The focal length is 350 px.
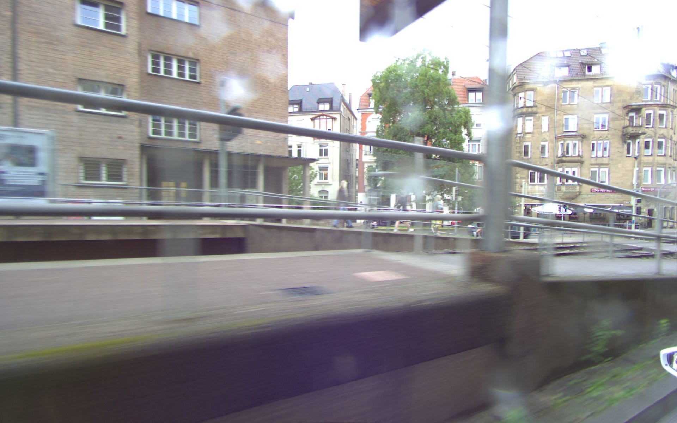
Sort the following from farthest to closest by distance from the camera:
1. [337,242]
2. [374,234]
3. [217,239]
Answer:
[374,234] > [337,242] > [217,239]

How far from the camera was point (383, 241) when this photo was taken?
12475mm

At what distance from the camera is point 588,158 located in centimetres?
4574

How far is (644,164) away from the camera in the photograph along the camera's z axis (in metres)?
43.7

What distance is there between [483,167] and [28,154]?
8.55 ft

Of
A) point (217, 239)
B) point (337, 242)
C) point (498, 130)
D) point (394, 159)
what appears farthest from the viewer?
point (394, 159)

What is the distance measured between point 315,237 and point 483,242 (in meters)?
8.66

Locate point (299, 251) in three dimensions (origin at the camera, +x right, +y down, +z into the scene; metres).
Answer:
(-0.47, 0.40, 3.93)

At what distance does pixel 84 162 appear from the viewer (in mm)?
1352

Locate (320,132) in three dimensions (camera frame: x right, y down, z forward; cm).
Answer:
(-11, -42, 188)

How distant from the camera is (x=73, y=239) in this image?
8172 mm

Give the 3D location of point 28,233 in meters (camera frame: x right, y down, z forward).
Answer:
(-6.51, 0.39, 7.24)

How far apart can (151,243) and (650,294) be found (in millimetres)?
9827

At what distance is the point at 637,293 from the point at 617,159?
53.2 metres

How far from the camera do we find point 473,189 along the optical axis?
8.45ft

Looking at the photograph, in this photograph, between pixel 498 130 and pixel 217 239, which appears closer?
pixel 498 130

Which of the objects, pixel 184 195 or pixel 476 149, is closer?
pixel 184 195

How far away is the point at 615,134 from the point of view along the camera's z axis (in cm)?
4493

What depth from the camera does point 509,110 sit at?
2.59m

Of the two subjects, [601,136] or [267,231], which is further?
[601,136]

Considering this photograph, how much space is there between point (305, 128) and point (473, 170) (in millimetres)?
1407

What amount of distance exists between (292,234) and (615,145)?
5135 cm

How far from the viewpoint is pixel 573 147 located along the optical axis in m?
45.6
